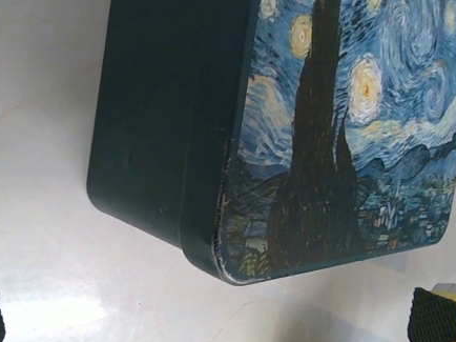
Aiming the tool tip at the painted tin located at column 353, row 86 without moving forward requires 1.9 inches to the right and 1.4 inches up.
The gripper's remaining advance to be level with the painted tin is 2.4 inches.
